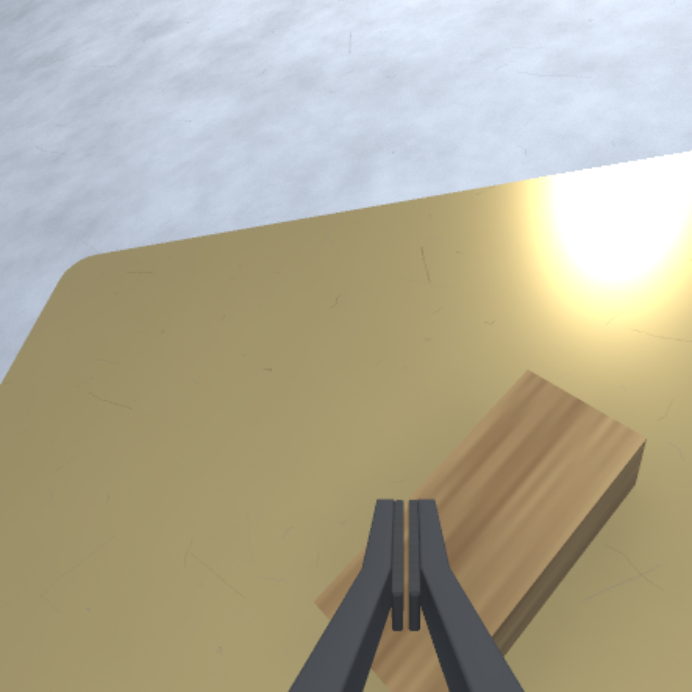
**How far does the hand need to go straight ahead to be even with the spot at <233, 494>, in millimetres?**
Close to 51 mm.

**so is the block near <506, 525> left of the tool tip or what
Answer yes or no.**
No.

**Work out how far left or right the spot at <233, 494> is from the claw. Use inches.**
Probably 2.4 in left.

